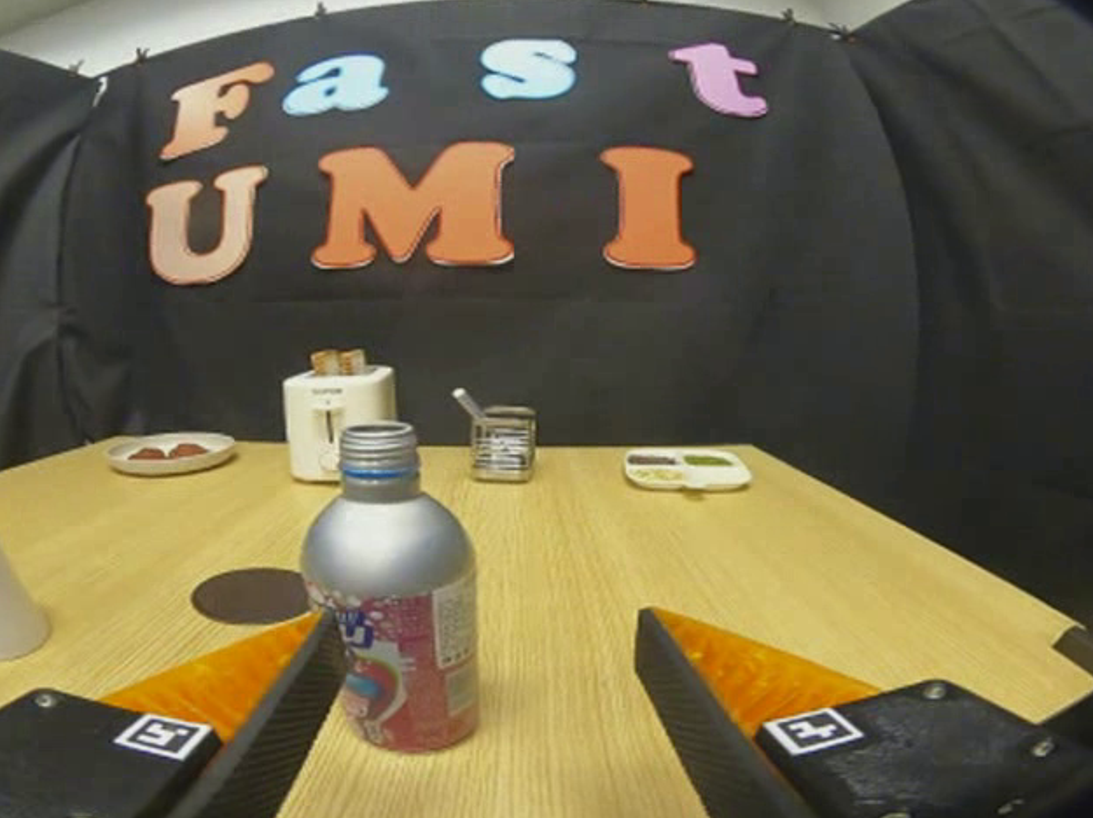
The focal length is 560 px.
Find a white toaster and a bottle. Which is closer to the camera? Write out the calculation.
White toaster: at (338, 402), depth ≈ 72.2 cm
Bottle: at (361, 589), depth ≈ 19.3 cm
Comparison: 19.3 < 72.2
Answer: bottle
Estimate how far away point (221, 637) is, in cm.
31.7
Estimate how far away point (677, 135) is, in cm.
85.2
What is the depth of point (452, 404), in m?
0.974
